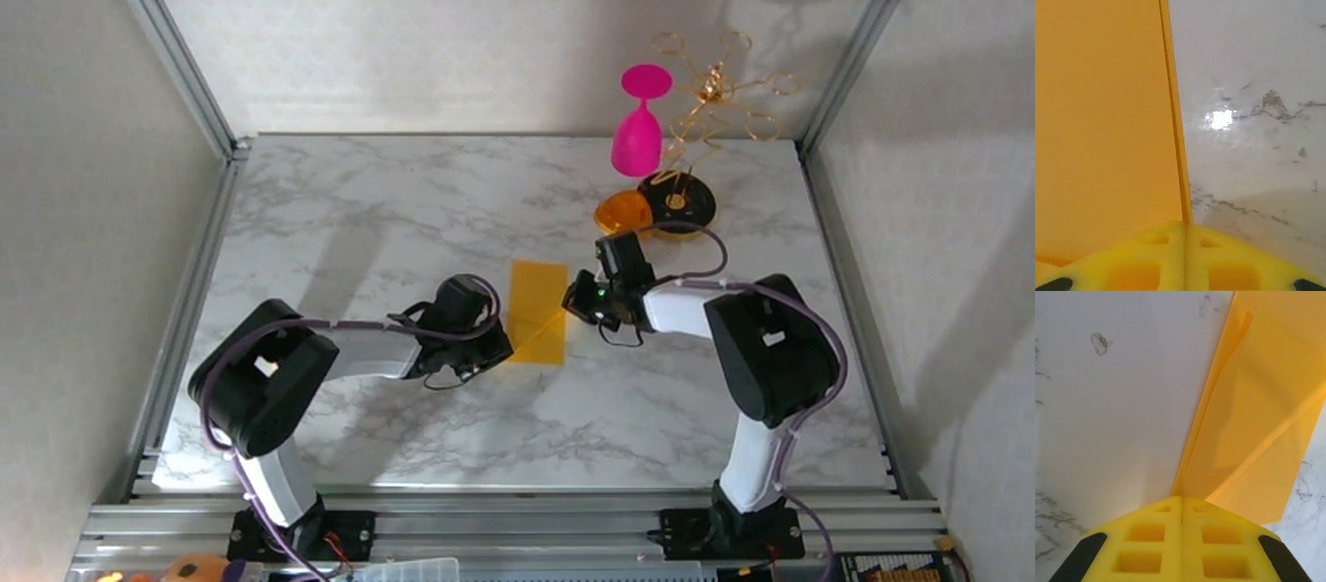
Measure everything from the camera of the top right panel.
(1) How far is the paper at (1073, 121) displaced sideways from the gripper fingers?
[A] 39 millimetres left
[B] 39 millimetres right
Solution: [A] 39 millimetres left
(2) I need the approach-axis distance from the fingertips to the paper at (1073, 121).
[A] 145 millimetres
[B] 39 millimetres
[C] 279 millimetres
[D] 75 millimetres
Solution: [B] 39 millimetres
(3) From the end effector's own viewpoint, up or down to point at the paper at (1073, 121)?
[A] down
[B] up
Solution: [B] up
